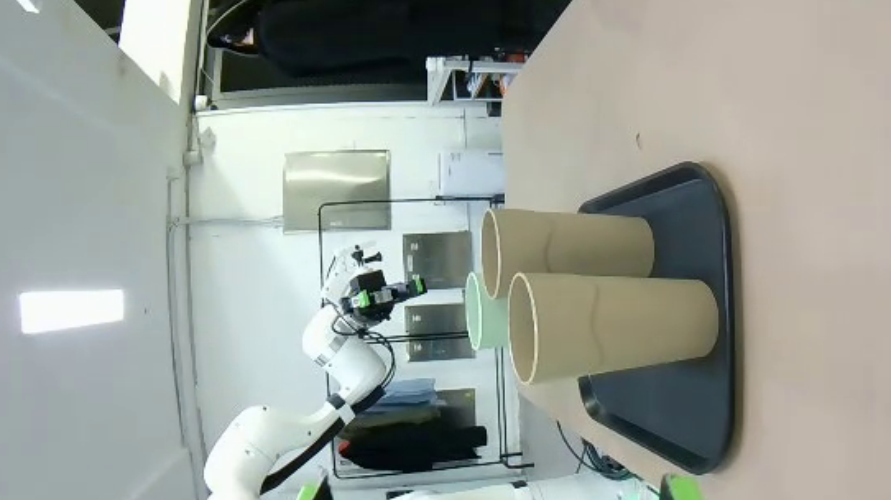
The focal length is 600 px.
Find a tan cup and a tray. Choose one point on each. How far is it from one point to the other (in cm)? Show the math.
Tan cup: pixel (523, 240), depth ~ 52.1 cm
Tray: pixel (673, 408), depth ~ 53.7 cm
Gap across the image ~ 20.8 cm
Depth gap = 53.7 - 52.1 = 1.6 cm
Total distance = sqrt(gap across the image**2 + depth gap**2) = sqrt(20.8**2 + 1.6**2) = 20.9 cm
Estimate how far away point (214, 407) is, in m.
3.98
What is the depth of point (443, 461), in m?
4.30
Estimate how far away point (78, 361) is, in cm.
232.6
